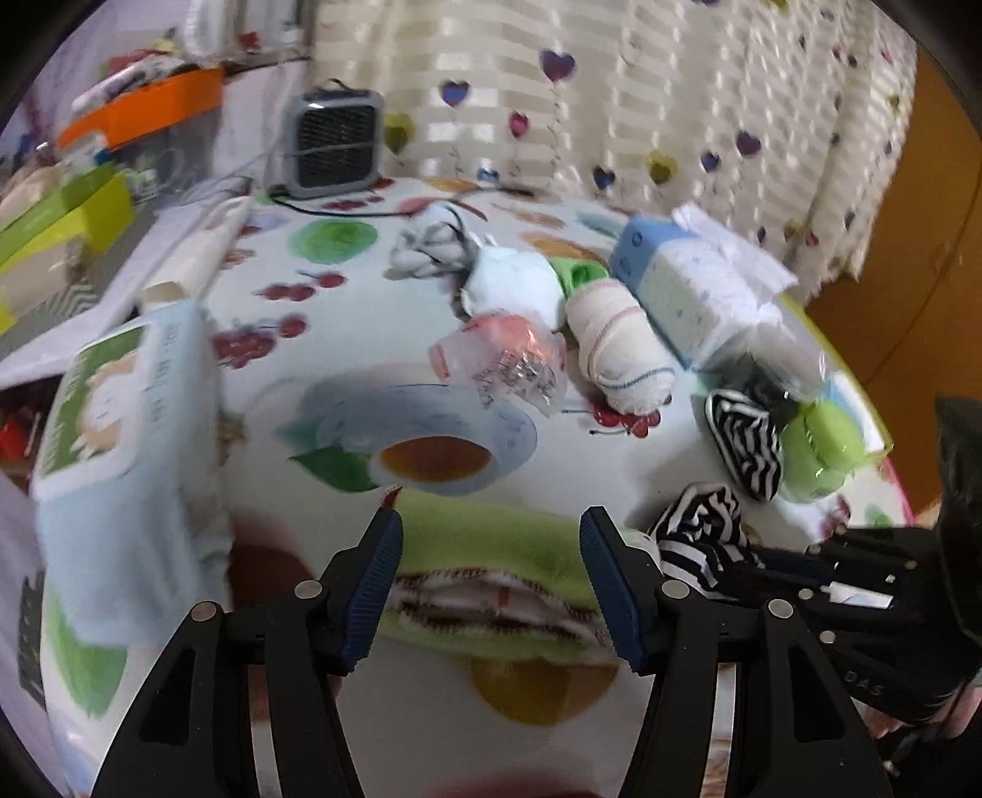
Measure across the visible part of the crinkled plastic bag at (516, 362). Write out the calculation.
Real size ≈ 7.5 cm
Opposite edges: (431, 347), (565, 371)
Size in pixels = √((565 - 431)² + (371 - 347)²) = 136 px
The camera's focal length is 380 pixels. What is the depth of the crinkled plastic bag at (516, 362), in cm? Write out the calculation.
Depth = focal length · real size / size in pixels = 380 · 7.5 / 136 = 21.0 cm
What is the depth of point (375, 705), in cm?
10.5
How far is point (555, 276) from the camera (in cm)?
23.3
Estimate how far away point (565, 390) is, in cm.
21.7
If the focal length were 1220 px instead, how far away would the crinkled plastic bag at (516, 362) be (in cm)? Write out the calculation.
Depth = focal length · real size / size in pixels = 1220 · 7.5 / 136 = 67.3 cm
